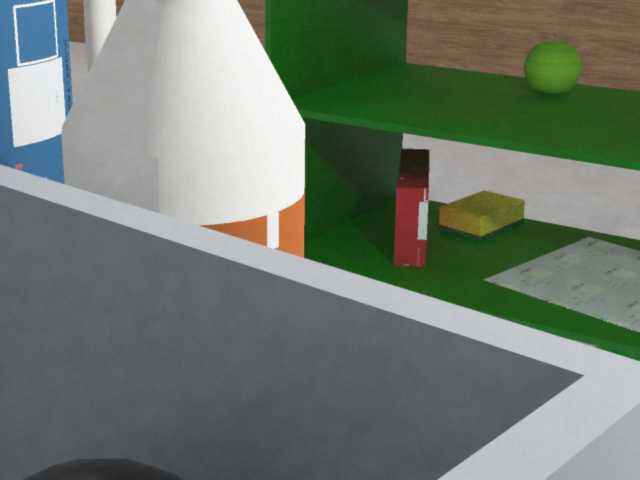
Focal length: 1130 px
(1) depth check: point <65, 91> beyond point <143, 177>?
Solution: Yep.
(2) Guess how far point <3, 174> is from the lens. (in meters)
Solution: ~0.255 metres.
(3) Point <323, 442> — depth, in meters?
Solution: ~0.201 metres.
